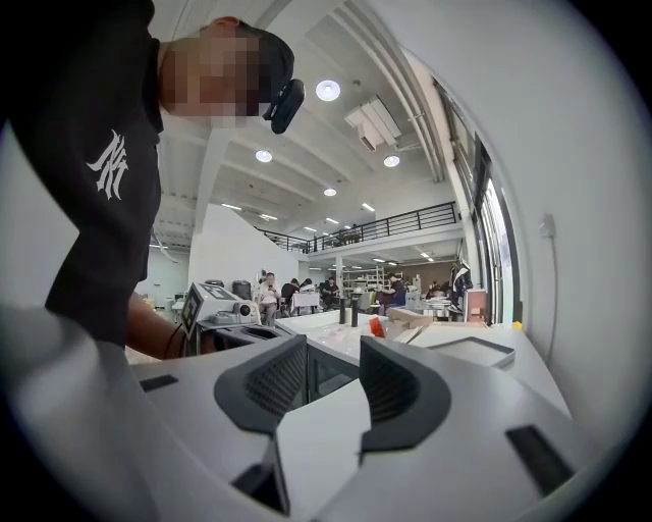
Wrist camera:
I want to know how far point x=257, y=133 is from point x=343, y=367. [centimetres] No need to be exact.
approx 566 cm

Let me know the depth of point x=257, y=133. [centimetres] No need to be exact.
I'd say 358 cm.

What's the distance to point x=343, y=367 from the camera position (centimetres)? No need to be exact.
Estimated at 56 cm.

What's the distance from my viewpoint to point x=428, y=266 (centimetres)? No need to be exact.
About 614 cm.

Say the depth of point x=212, y=211. [centimetres] No need to be exact.
Its depth is about 390 cm.

I'm checking: point x=403, y=154 further than 200 cm from the camera? (Y/N)
Y

